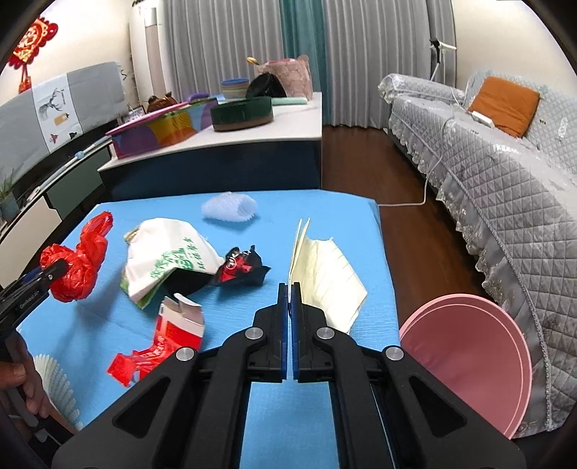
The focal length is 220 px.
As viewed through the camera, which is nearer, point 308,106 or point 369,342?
point 369,342

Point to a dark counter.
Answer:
[224,159]

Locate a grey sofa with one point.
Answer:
(505,173)

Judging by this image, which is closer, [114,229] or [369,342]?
[369,342]

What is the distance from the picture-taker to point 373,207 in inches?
13.83

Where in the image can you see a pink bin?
(469, 357)

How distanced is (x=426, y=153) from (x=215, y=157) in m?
0.960

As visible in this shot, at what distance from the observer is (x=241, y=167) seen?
384 millimetres

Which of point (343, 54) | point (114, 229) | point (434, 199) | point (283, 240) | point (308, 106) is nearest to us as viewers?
point (283, 240)

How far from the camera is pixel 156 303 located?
0.755ft

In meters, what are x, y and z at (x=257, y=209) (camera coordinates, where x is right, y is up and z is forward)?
(-0.051, 0.044, 0.357)

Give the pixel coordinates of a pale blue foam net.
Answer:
[229, 209]

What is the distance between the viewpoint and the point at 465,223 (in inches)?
22.63

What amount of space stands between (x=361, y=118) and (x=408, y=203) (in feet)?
4.575

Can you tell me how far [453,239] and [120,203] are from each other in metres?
1.117

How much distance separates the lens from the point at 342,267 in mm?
145

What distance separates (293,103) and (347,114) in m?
1.491

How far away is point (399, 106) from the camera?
1.132m

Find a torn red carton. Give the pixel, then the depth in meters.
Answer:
(173, 332), 0.181 meters

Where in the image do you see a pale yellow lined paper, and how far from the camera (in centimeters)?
[321, 274], 14.2 centimeters

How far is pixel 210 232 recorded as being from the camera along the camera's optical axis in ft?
1.065

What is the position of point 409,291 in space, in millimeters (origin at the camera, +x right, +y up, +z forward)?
(353, -159, 566)

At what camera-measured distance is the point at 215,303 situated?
0.229 m
